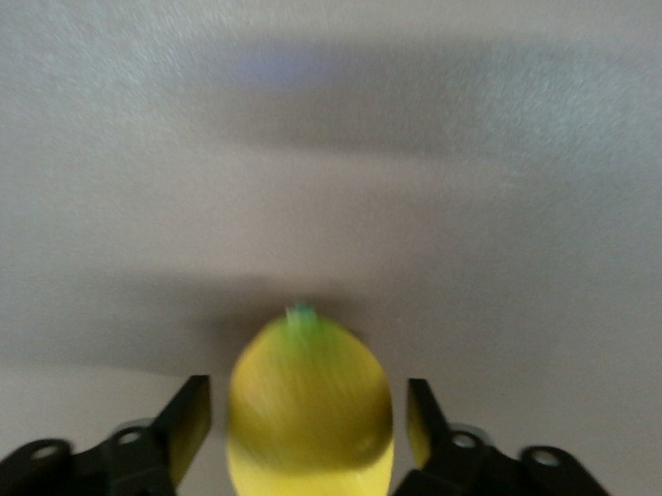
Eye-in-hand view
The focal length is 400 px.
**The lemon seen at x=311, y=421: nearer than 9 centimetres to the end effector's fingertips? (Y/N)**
Y

